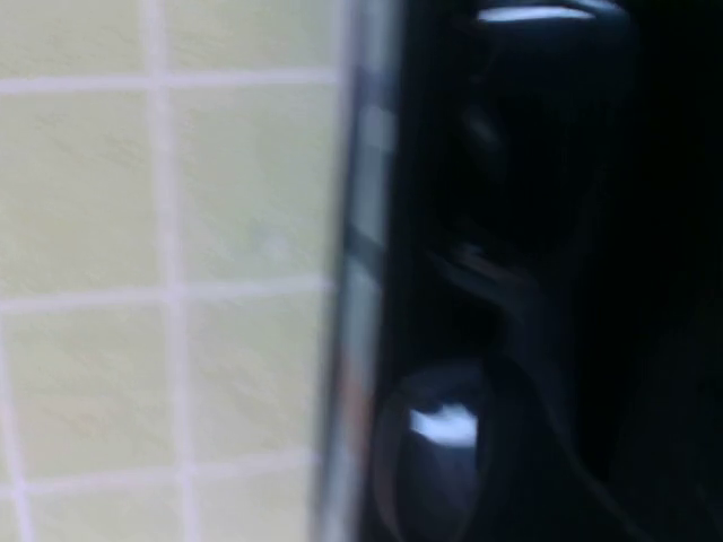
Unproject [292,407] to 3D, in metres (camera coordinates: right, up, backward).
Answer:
(-0.017, -0.030, -0.170)

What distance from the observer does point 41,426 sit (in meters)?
0.16

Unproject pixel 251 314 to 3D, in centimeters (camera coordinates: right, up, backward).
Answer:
(-2.6, -0.7, -16.2)

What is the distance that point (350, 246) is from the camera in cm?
15.8

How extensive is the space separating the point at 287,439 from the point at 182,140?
77 millimetres

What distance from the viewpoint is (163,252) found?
6.08 inches

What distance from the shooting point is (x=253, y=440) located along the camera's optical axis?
0.17 metres

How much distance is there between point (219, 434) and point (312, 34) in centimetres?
9.6

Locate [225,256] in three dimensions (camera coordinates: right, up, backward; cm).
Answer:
(-3.1, 0.7, -15.7)

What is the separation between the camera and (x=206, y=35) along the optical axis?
0.465 feet

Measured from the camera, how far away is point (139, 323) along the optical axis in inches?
6.24

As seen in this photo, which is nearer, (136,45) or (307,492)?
(136,45)

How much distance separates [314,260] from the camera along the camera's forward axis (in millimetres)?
160

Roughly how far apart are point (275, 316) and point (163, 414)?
3.6 centimetres

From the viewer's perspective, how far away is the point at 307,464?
0.18m

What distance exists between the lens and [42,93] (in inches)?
5.53

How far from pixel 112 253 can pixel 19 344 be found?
30 millimetres

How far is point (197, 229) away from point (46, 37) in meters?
0.05

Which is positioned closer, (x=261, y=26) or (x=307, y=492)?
(x=261, y=26)

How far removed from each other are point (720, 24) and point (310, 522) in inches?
5.85
